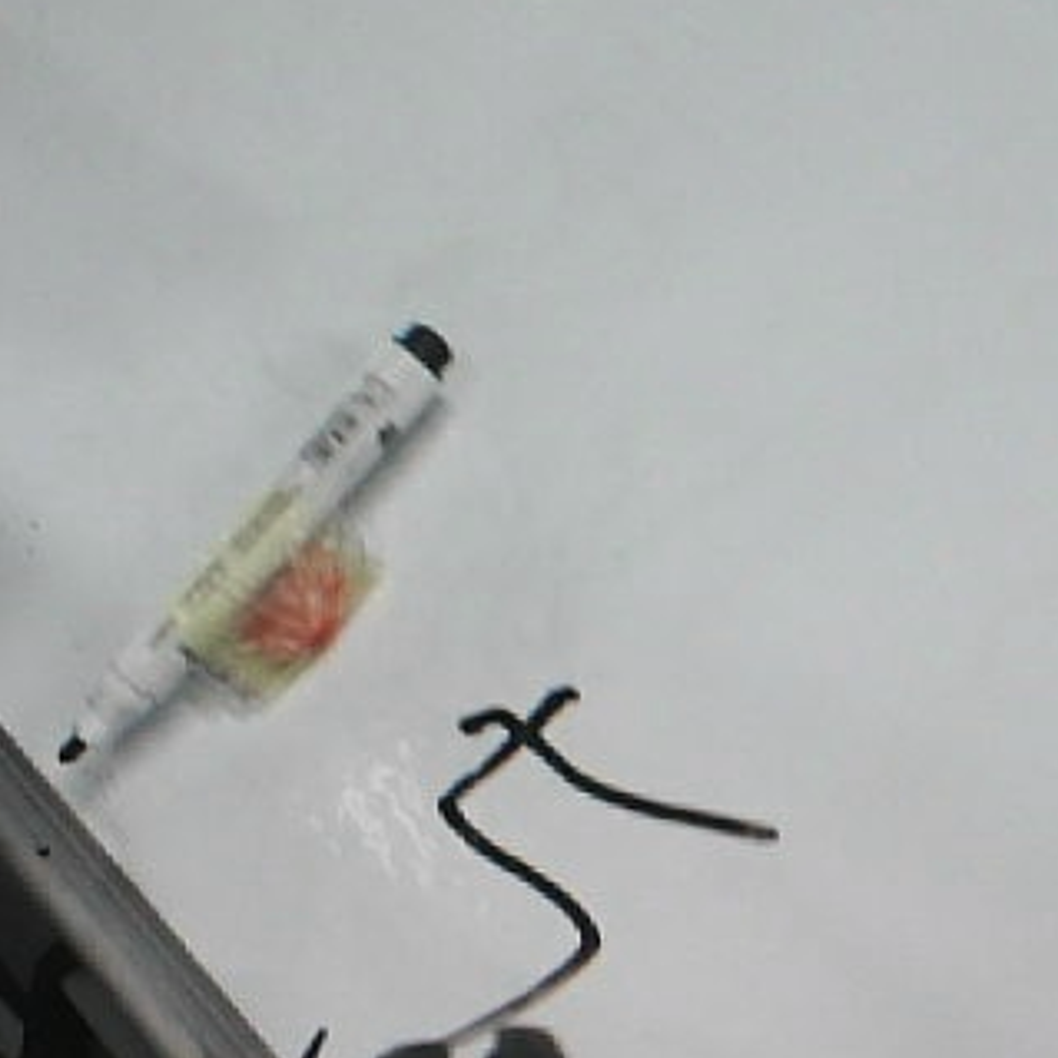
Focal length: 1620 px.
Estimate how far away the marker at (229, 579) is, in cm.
37.5
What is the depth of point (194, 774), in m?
0.38
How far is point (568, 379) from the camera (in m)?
0.37
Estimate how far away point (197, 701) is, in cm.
38.8
